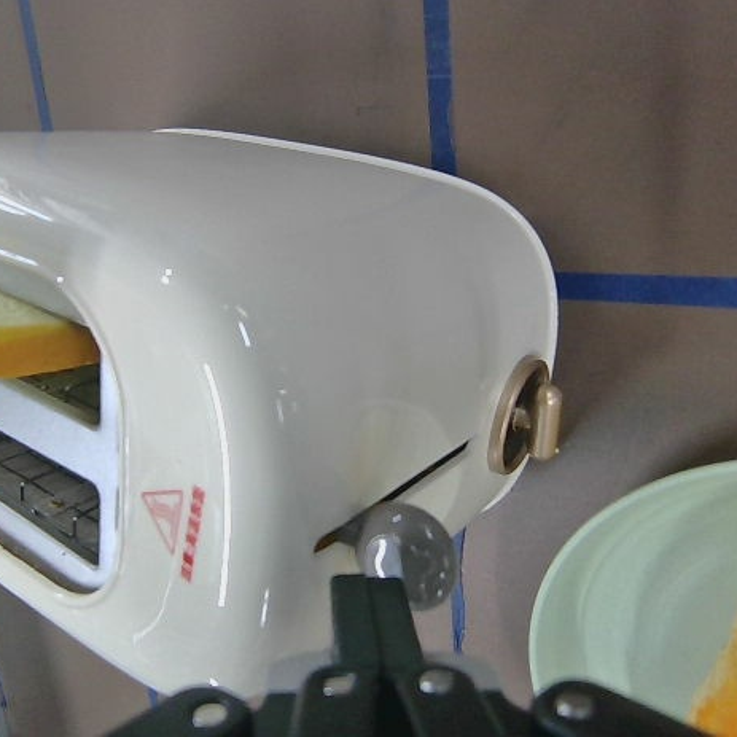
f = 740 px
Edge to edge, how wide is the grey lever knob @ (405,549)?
Around 1.5 cm across.
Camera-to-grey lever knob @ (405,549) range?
Close to 15.4 cm.
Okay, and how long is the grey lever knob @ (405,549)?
Probably 2.4 cm.
